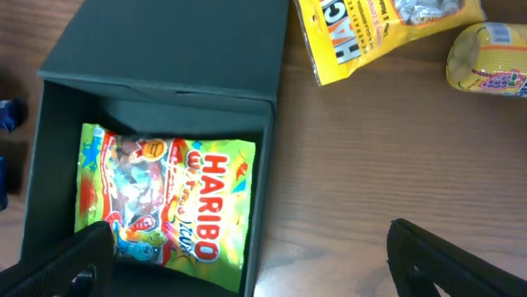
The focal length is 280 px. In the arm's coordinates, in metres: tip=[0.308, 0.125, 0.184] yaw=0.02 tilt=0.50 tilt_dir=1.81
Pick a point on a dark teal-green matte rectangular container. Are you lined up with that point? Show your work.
Dark teal-green matte rectangular container: at (179, 36)
Spot straight below the gripper: (269, 187)
Gap right in the picture: about -0.076 m
Gap up in the picture: about 0.134 m
Picture right, in the arm's axes = (cos(yaw), sin(yaw)) = (cos(0.02), sin(0.02)) = (1.000, 0.020)
Picture up, in the arm's axes = (-sin(yaw), cos(yaw)) = (-0.020, 1.000)
Move = gap right * picture right + gap up * picture up = -0.076 * (1.000, 0.020) + 0.134 * (-0.020, 1.000) = (-0.079, 0.132) m
Goal = tip + move = (0.308, 0.125) + (-0.079, 0.132) = (0.229, 0.257) m
Distance to move = sqrt((-0.079)^2 + 0.132^2) = 0.154 m
Lined up (within 0.02 m)? 0.154 >= 0.02, so no
